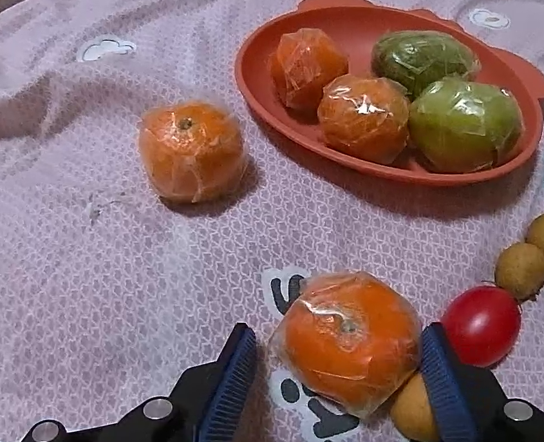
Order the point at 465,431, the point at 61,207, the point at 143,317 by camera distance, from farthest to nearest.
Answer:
the point at 61,207 → the point at 143,317 → the point at 465,431

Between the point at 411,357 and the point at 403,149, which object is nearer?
the point at 411,357

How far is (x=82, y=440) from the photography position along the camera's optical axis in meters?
0.072

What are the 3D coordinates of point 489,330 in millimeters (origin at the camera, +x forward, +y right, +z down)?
(117, 73, 37)

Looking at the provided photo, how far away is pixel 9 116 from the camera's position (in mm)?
176

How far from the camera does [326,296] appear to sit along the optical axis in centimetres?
11.6

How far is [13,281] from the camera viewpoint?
13.0cm

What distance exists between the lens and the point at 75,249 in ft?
0.460

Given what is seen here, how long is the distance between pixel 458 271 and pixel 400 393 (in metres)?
0.058

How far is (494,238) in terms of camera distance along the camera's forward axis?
150 mm

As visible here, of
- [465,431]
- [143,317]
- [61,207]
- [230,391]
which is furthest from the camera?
[61,207]

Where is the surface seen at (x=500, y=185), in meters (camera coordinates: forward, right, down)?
(0.161, 0.105, -0.017)

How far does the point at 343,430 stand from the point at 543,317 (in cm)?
9.4

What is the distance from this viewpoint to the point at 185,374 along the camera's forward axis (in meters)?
0.097

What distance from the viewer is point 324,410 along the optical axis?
0.115 metres

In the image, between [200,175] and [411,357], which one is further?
[200,175]

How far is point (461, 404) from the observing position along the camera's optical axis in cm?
7.4

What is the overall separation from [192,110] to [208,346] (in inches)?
3.35

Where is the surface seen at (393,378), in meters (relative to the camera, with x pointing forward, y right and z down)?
(0.105, 0.034, 0.046)

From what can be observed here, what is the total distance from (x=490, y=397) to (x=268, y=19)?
23.9cm

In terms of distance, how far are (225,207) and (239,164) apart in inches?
0.68

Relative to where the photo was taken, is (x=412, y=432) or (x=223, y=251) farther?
(x=223, y=251)

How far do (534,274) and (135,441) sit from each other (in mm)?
151
